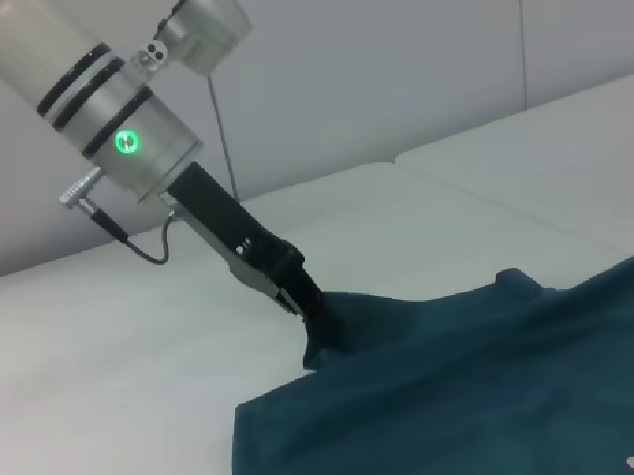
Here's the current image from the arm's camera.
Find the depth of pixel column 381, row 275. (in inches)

26.9 in

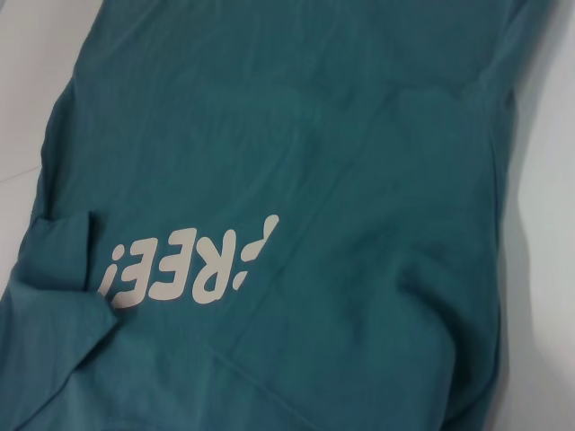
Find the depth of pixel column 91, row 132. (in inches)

22.1 in

